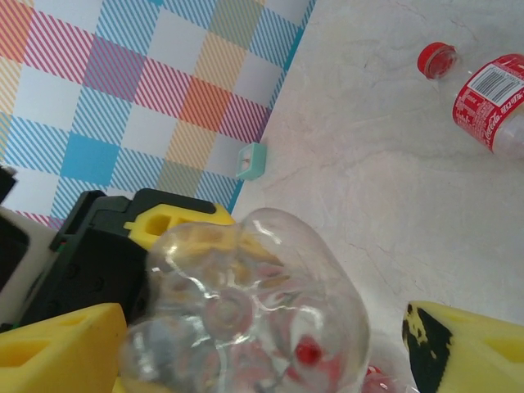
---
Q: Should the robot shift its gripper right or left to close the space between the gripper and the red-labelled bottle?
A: Right
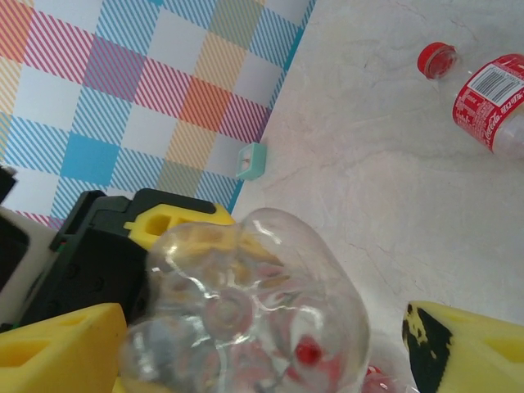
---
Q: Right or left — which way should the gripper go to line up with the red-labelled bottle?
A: Right
